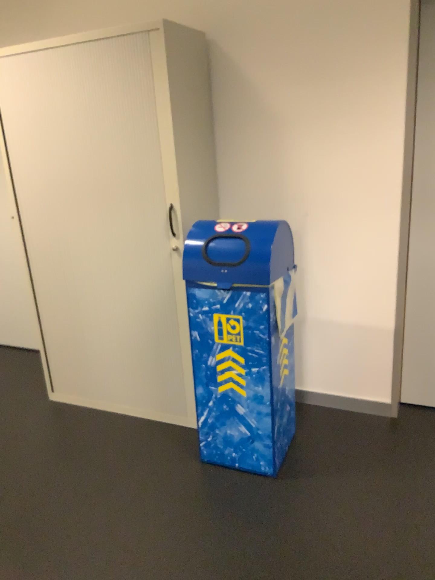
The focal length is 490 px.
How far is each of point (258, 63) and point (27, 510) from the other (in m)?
2.20

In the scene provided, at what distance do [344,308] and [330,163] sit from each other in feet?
2.36

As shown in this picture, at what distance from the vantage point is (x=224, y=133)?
7.95ft

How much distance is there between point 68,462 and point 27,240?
1.17 metres

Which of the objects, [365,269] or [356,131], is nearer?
[356,131]

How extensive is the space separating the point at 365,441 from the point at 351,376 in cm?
36

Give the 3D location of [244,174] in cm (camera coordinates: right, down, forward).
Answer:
(14, -55, 245)

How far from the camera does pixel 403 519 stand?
184cm

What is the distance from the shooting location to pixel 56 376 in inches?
112

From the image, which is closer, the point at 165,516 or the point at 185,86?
the point at 165,516

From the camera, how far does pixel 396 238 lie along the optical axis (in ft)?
7.41

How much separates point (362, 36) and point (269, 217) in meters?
0.89

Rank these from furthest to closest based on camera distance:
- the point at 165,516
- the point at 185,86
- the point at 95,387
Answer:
the point at 95,387, the point at 185,86, the point at 165,516

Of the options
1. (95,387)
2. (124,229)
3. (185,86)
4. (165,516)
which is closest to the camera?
(165,516)

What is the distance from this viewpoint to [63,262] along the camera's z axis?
8.38 ft

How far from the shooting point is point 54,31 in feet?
8.75

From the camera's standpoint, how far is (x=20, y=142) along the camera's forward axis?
245cm

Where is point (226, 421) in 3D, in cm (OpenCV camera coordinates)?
(4, 61, 214)

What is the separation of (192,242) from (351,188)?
2.72 feet

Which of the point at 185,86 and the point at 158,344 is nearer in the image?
the point at 185,86

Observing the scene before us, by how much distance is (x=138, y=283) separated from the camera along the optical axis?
2.38 metres

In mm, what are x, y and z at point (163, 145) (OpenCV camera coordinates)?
(-233, -606, 2123)

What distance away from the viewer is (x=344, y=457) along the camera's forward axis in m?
2.21
